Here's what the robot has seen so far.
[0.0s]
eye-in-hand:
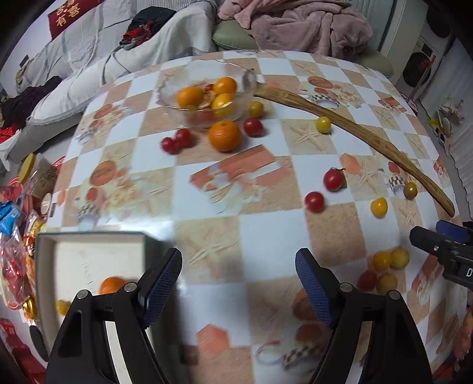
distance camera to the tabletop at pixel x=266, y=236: 16.7 cm
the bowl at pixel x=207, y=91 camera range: 21.6 cm
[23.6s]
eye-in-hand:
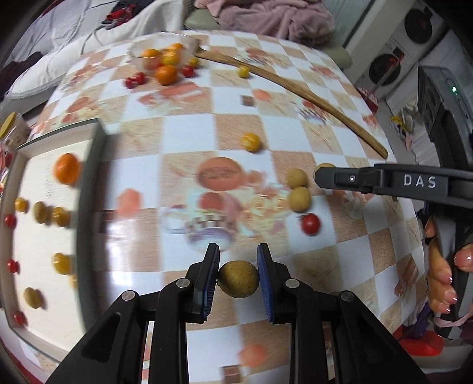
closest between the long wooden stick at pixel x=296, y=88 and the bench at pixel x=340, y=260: the bench
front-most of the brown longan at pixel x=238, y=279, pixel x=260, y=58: the brown longan at pixel x=238, y=279
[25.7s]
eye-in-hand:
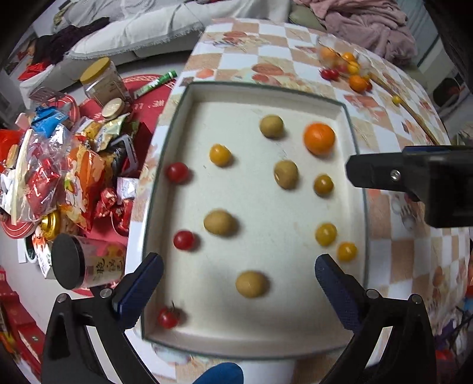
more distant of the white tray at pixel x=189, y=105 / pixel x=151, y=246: the white tray at pixel x=189, y=105
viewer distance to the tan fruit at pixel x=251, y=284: 14.1 cm
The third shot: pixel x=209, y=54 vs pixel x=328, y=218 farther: pixel x=209, y=54
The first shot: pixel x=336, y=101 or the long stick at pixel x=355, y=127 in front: the long stick at pixel x=355, y=127
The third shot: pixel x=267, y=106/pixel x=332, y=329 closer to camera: pixel x=332, y=329
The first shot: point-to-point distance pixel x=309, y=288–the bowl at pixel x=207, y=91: 25.0 cm
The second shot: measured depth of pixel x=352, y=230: 20.7 cm
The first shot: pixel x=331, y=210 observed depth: 17.4 cm
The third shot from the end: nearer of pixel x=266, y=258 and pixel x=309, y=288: pixel x=309, y=288
